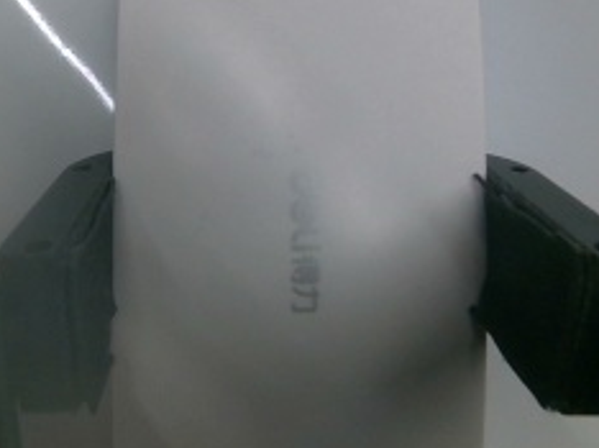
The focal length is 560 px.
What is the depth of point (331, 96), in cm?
8.8
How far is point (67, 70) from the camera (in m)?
0.12
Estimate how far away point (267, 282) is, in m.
0.09
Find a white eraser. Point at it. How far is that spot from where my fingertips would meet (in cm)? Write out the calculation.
Where the fingertips would meet: pixel (286, 188), depth ~ 11.2 cm
White eraser: pixel (298, 346), depth ~ 8.6 cm
Forward = object depth - fingertip depth = 8.6 - 11.2 = -2.6 cm
Right of the fingertips ~ 0.0 cm
Down from the fingertips ~ 2.3 cm
Total distance = sqrt(forward**2 + right**2 + down**2) = sqrt((-2.6)**2 + 0.0**2 + 2.3**2) = 3.5 cm
